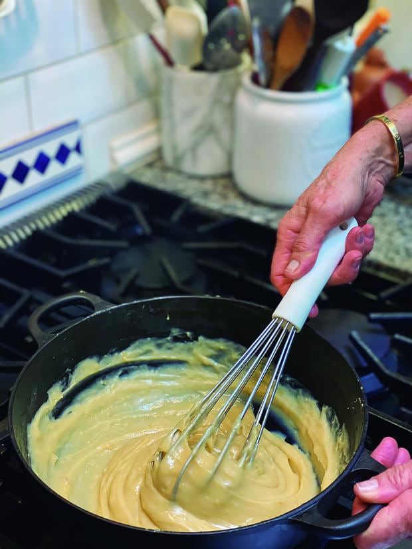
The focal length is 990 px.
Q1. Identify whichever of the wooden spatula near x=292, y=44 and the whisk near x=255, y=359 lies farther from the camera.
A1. the wooden spatula

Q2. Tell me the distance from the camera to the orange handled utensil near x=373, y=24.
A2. around 117 cm

